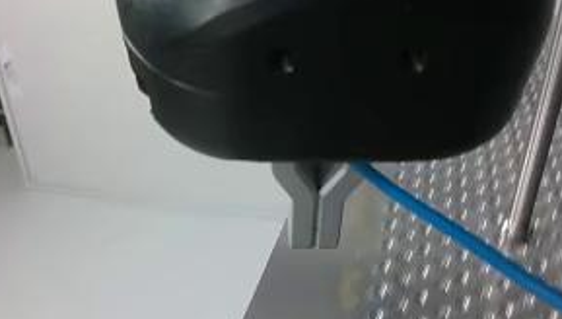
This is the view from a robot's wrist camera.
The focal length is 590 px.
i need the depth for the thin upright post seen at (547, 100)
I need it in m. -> 0.304 meters
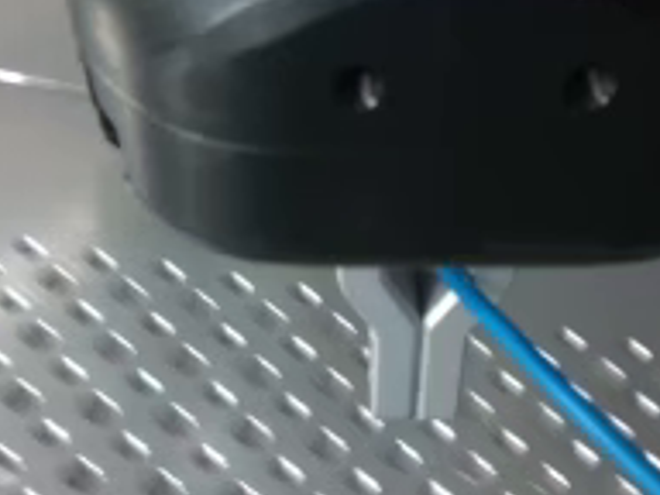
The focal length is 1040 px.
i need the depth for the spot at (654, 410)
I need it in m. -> 0.296 meters
